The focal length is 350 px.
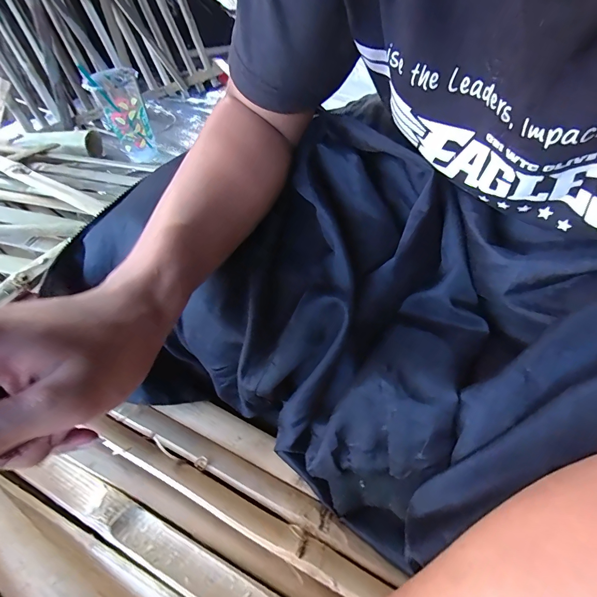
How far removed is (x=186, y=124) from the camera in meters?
0.830

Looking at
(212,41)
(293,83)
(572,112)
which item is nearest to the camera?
(572,112)

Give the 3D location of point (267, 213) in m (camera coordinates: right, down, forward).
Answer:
(-0.028, -0.076, 0.310)

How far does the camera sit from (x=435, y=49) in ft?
0.711

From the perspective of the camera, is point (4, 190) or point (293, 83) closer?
point (293, 83)

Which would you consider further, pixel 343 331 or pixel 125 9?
pixel 125 9

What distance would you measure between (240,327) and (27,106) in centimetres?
90.0

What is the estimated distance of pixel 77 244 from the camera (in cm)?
35.6

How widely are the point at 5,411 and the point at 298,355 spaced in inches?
7.04

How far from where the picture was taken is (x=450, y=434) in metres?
0.240

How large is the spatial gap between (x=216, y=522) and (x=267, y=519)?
0.038 metres

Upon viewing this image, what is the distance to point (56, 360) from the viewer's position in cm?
14.7

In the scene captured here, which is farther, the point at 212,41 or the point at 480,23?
the point at 212,41

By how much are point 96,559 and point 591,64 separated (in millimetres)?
393

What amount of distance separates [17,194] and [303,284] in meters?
0.499

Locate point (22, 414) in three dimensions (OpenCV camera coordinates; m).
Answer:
(-0.110, 0.046, 0.139)

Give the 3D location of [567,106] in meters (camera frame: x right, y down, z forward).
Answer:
(0.138, -0.099, 0.179)

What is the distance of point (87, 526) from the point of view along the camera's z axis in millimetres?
242

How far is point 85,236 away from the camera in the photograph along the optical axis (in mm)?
357

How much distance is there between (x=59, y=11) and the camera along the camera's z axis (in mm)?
745

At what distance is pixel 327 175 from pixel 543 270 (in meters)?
0.194

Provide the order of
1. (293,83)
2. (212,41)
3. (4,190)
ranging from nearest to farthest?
1. (293,83)
2. (4,190)
3. (212,41)

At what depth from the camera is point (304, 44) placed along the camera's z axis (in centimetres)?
25.8
